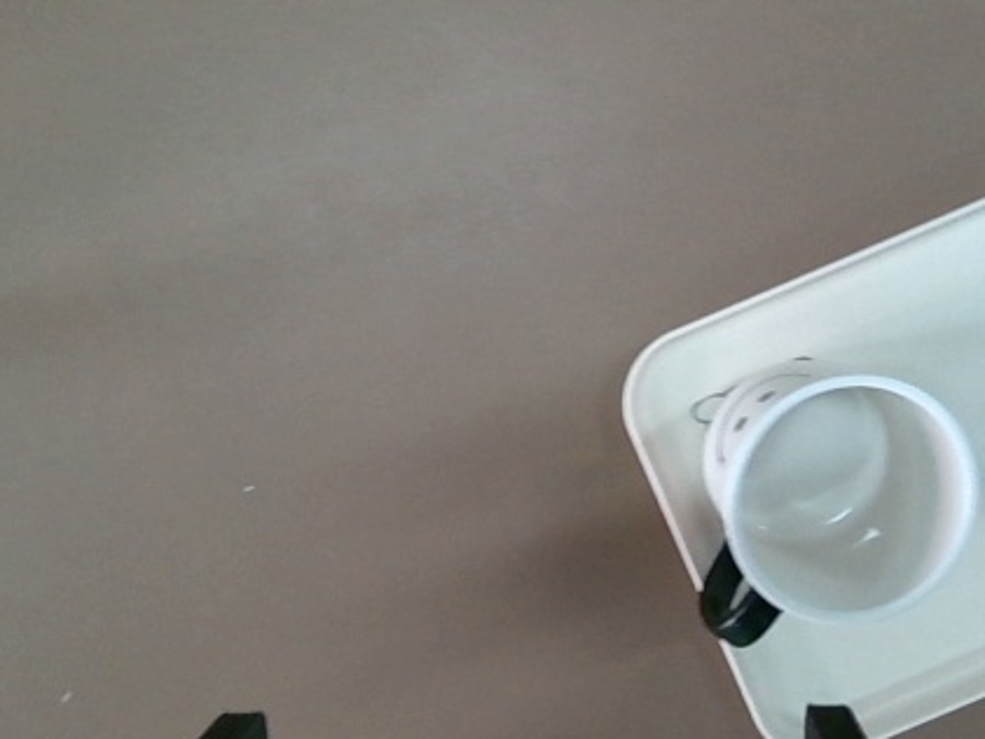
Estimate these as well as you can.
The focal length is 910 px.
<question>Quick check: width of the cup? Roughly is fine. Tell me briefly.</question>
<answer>Best guess: 0.10 m.</answer>
